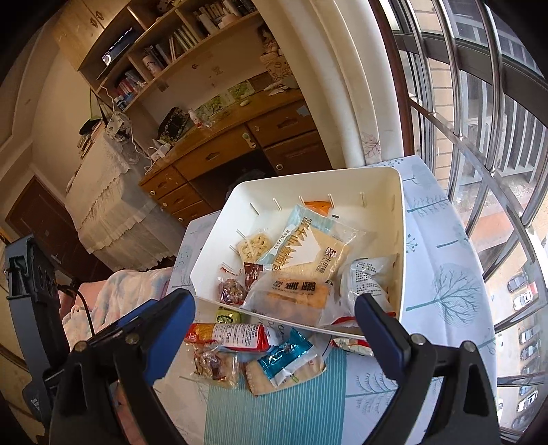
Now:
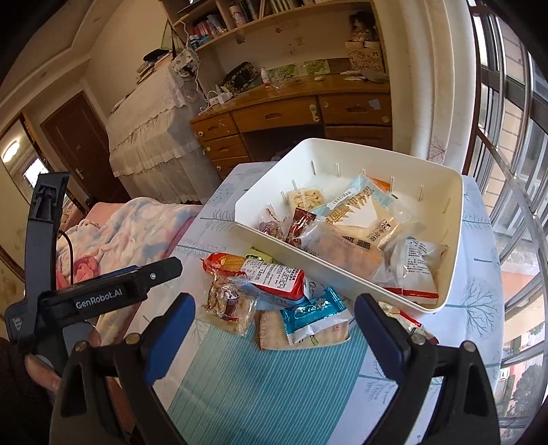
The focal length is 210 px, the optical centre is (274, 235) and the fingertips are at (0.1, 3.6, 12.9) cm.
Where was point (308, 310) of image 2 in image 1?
[279, 356]
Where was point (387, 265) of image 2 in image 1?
[337, 297]
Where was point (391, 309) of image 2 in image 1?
[348, 341]
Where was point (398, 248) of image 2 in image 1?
[345, 276]
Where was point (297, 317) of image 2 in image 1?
[272, 364]
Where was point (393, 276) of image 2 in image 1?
[345, 307]
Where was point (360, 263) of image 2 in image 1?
[304, 311]
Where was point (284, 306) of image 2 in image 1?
[261, 355]
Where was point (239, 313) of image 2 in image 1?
[226, 371]
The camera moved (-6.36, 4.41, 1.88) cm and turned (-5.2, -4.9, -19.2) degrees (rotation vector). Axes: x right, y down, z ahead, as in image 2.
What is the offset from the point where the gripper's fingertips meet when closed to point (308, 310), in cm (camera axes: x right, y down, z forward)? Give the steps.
Match in image 1: (279, 356)
Lens distortion: too large to triangulate
Estimated depth ≈ 24.4 cm
Right of the camera ≈ 4.1 cm
Down from the camera ≈ 9.2 cm
From the fingertips = (right, down, depth) − fingertips = (4.1, 9.2, 24.4) − (0.1, 3.6, 12.9) = (4.0, 5.6, 11.5) cm
Between the fingers? no
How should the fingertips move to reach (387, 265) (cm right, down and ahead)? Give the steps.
Match in image 1: (337, 297)
Lens distortion: too large to triangulate
Estimated depth ≈ 23.0 cm
Right of the camera ≈ 13.8 cm
Down from the camera ≈ 3.6 cm
From the fingertips = (right, down, depth) − fingertips = (13.8, 3.6, 23.0) − (0.1, 3.6, 12.9) = (13.7, 0.0, 10.1) cm
Between the fingers? no
